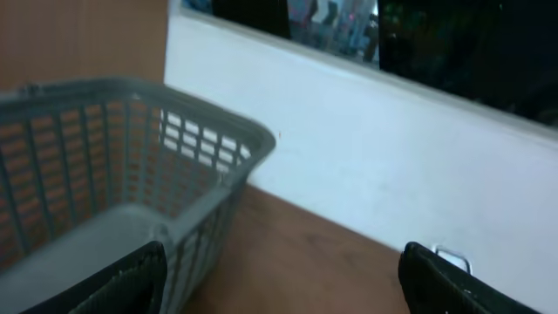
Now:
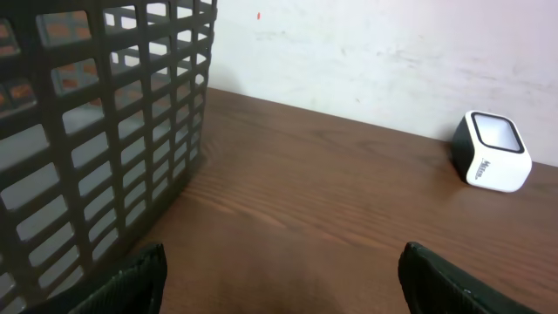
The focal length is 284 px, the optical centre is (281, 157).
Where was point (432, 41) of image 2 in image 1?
[413, 183]
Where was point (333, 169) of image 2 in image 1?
[316, 280]
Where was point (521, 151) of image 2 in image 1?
hidden
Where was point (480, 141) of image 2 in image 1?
hidden
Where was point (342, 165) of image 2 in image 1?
[324, 276]
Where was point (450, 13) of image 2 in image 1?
[427, 167]
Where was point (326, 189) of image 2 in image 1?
[306, 301]
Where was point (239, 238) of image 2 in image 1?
out of view
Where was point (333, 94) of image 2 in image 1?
[330, 204]
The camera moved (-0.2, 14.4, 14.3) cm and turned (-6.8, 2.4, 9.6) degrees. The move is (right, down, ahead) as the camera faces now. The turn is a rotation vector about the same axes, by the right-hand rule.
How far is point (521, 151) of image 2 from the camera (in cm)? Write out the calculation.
In image 1: hidden, so can't triangulate
Depth ≈ 43.9 cm
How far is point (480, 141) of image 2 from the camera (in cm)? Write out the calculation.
In image 1: hidden, so can't triangulate
Depth ≈ 44.4 cm
